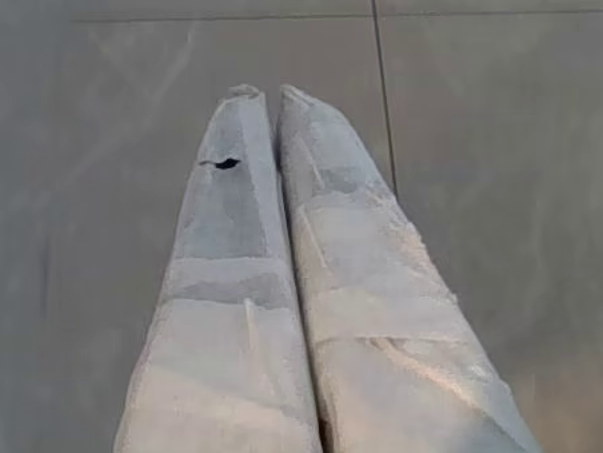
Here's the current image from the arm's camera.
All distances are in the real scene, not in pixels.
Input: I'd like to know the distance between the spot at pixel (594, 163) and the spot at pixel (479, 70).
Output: ~140 mm
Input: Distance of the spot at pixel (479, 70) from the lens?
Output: ~884 mm
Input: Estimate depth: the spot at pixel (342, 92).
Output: ~860 mm
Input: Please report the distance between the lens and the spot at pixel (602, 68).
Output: ~896 mm
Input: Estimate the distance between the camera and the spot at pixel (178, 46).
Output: ~867 mm
